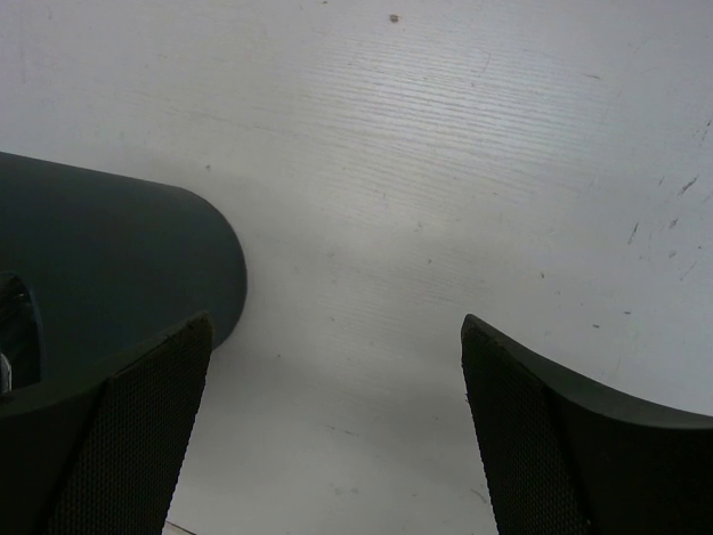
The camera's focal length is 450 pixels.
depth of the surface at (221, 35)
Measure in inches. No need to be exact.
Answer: approximately 14 in
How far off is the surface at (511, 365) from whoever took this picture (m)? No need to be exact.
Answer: approximately 0.10 m
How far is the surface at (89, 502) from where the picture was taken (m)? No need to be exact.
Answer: approximately 0.08 m
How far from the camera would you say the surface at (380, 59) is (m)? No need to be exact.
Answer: approximately 0.34 m
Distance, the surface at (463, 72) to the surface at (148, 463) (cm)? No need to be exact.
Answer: approximately 31 cm
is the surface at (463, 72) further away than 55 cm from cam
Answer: no
